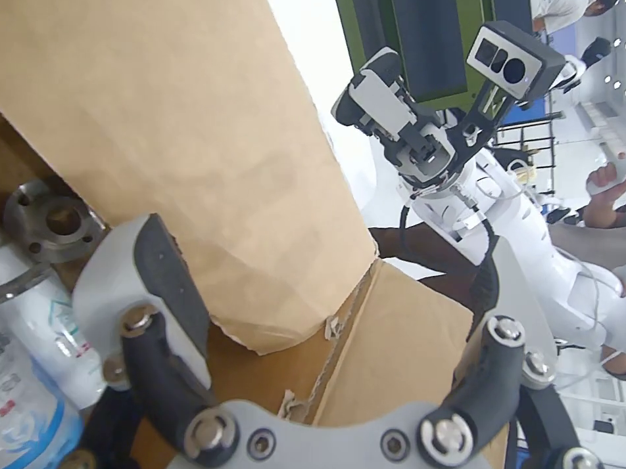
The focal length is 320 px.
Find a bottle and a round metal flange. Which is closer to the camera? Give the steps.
Bottle: at (28, 293), depth ≈ 16.7 cm
Round metal flange: at (57, 228), depth ≈ 19.8 cm
Compare the depths: 16.7 < 19.8
Answer: bottle
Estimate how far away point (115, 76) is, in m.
0.116
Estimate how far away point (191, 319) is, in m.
0.095
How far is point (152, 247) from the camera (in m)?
0.095
